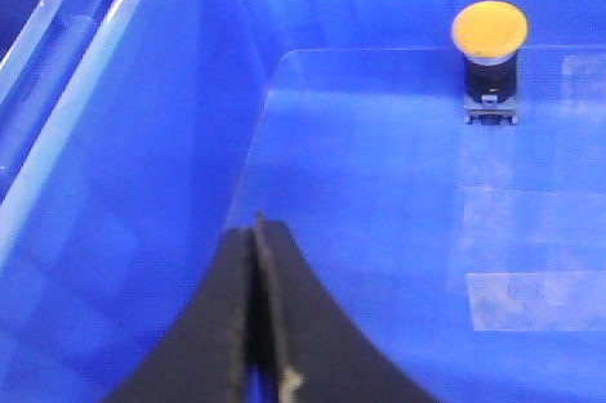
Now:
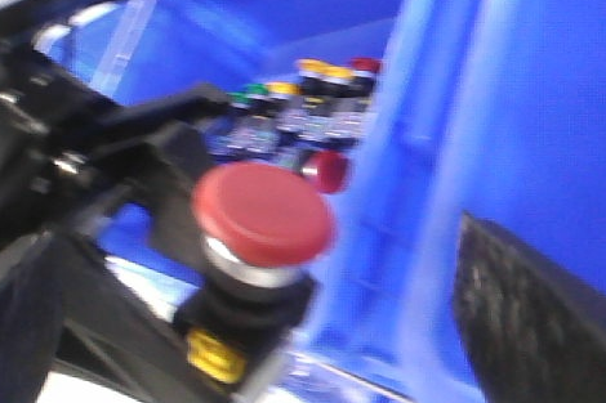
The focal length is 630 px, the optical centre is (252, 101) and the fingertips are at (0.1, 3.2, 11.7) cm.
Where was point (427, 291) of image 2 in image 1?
out of view
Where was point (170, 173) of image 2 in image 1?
out of view
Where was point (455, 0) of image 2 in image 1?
[64, 46]
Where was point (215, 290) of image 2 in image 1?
out of view
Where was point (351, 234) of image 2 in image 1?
out of view
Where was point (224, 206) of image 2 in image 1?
out of view
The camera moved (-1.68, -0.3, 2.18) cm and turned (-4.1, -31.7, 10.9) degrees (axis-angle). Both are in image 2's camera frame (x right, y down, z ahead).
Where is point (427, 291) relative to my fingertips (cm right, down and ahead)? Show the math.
In image 1: out of view, so can't triangulate
Depth by eye ≈ 21.7 cm
Right of the camera = (x − centre x) × depth / focal length = (427 − 252) × 21.7 / 630 = 6.0 cm
Down from the camera = (y − centre y) × depth / focal length = (291 − 101) × 21.7 / 630 = 6.5 cm
From the fingertips = (right, down, depth) − fingertips = (6.0, 6.5, 21.7) − (0.1, 3.2, 11.7) = (5.9, 3.3, 10.0) cm
Between the fingers? no
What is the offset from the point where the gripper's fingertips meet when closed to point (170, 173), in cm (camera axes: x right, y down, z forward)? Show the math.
In image 1: out of view, so can't triangulate
Depth by eye ≈ 20.7 cm
Right of the camera = (x − centre x) × depth / focal length = (170 − 252) × 20.7 / 630 = -2.7 cm
Down from the camera = (y − centre y) × depth / focal length = (173 − 101) × 20.7 / 630 = 2.4 cm
From the fingertips = (right, down, depth) − fingertips = (-2.7, 2.4, 20.7) − (0.1, 3.2, 11.7) = (-2.8, -0.8, 9.0) cm
Between the fingers? no
